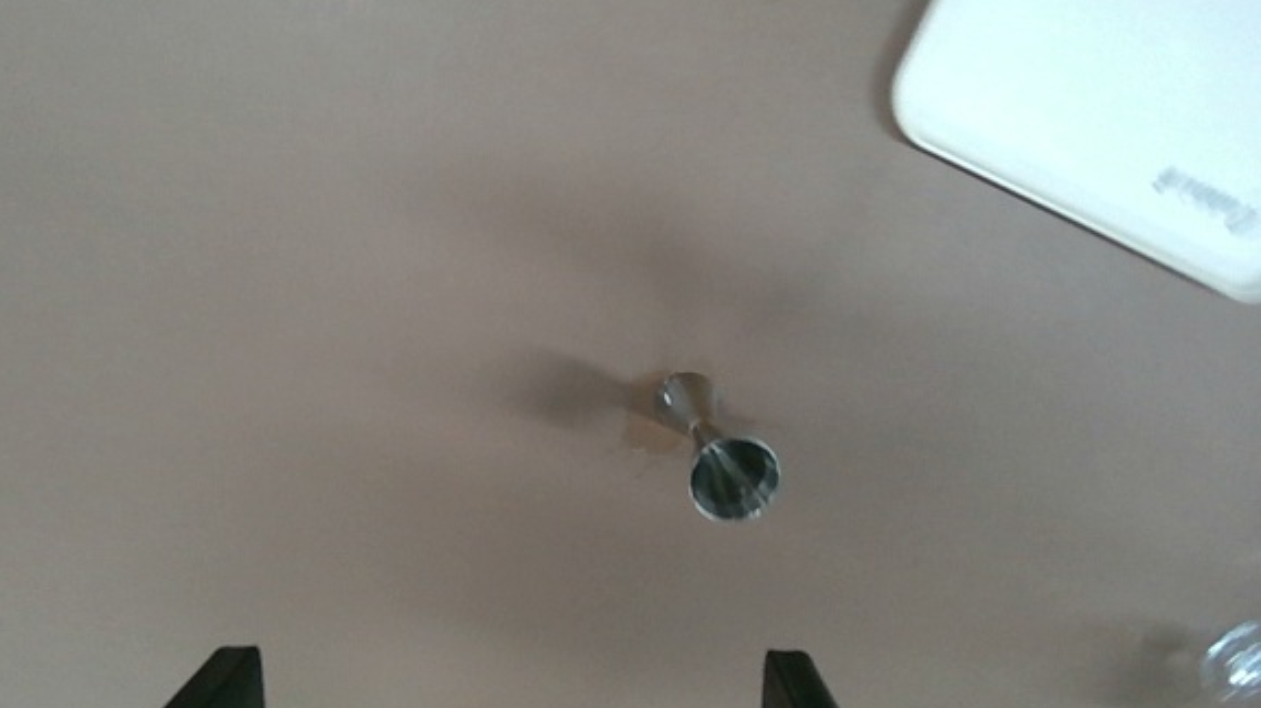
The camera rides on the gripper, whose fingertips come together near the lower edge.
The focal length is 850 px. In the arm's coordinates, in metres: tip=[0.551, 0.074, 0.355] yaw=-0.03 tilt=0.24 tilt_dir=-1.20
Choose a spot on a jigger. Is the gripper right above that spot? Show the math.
Jigger: pixel (720, 454)
Spot straight below the gripper: (491, 303)
Offset right in the picture ≈ 0.110 m
Offset up in the picture ≈ -0.056 m
Picture right, in the arm's axes = (cos(yaw), sin(yaw)) = (cos(-0.03), sin(-0.03)) = (1.000, -0.030)
Picture up, in the arm's axes = (-sin(yaw), cos(yaw)) = (0.030, 1.000)
Move = offset right × picture right + offset up × picture up = 0.110 × (1.000, -0.030) + (-0.056) × (0.030, 1.000) = (0.108, -0.059) m
Target = tip + move = (0.551, 0.074) + (0.108, -0.059) = (0.659, 0.015) m
Length of the move = √(0.108² + (-0.059)²) = 0.123 m
Lined up (within 0.02 m)? 0.123 ≥ 0.02, so no
